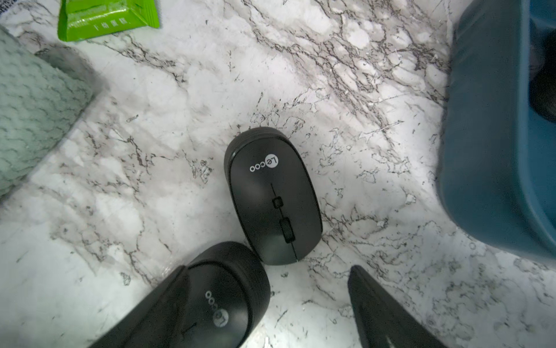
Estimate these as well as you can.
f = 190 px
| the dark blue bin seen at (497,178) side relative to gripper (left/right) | right |
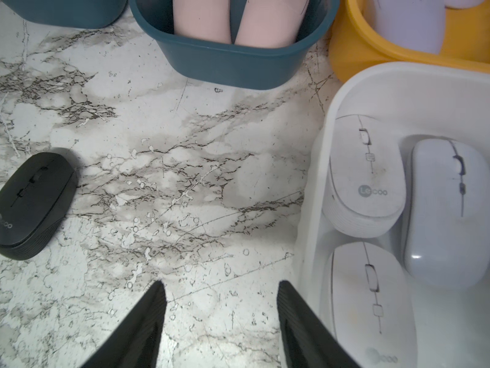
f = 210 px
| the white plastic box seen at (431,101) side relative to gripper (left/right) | right |
